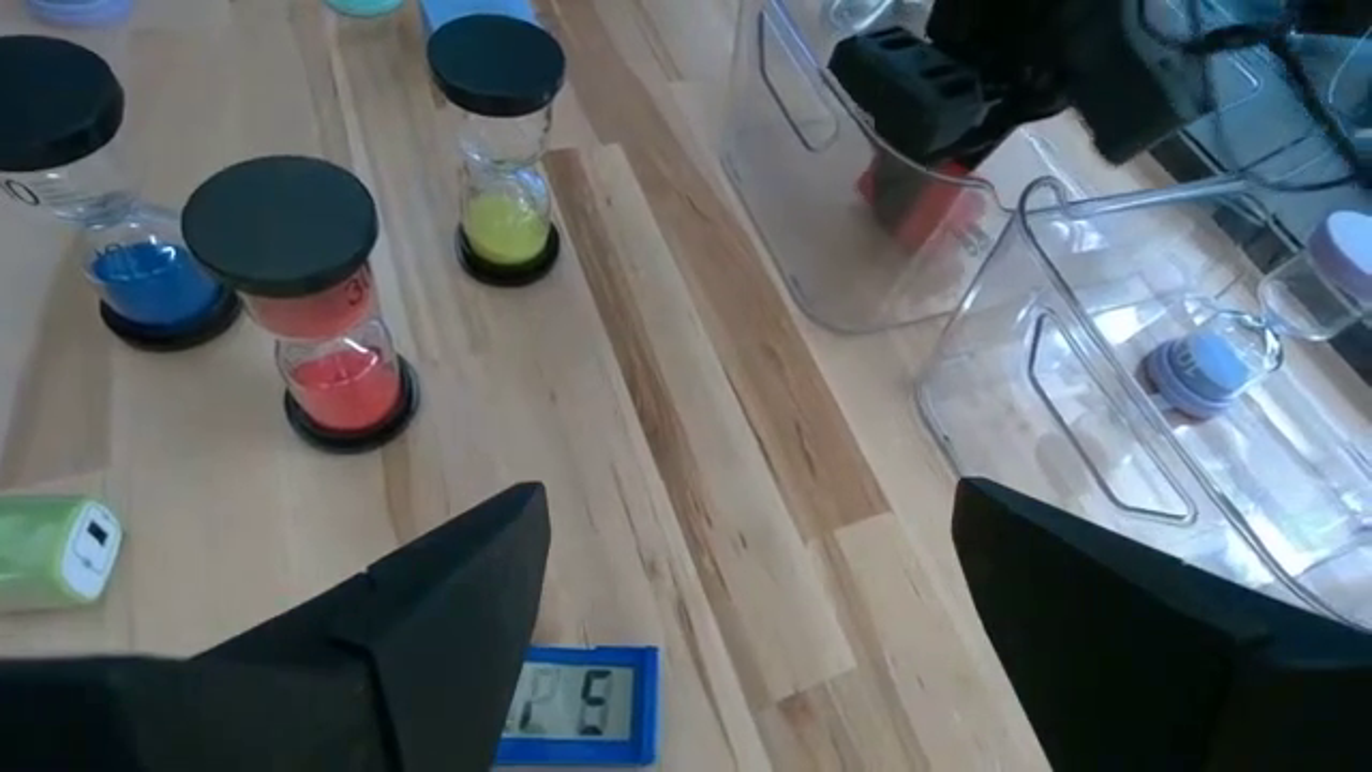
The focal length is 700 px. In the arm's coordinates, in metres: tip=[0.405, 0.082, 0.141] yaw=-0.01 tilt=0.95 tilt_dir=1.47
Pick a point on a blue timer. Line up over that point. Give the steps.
Blue timer: pixel (584, 706)
Where the gripper would land: (674, 684)
Offset right in the image ≈ -0.030 m
Offset up in the image ≈ -0.009 m
Image right, in the arm's axes = (cos(yaw), sin(yaw)) = (cos(-0.01), sin(-0.01)) = (1.000, -0.010)
Image up, in the arm's axes = (-sin(yaw), cos(yaw)) = (0.010, 1.000)
Move = offset right × image right + offset up × image up = -0.030 × (1.000, -0.010) + (-0.009) × (0.010, 1.000) = (-0.030, -0.009) m
Goal = tip + move = (0.405, 0.082) + (-0.030, -0.009) = (0.375, 0.073) m
Length of the move = √((-0.030)² + (-0.009)²) = 0.031 m
Lined up to begin with (within 0.02 m)? 0.031 ≥ 0.02, so no
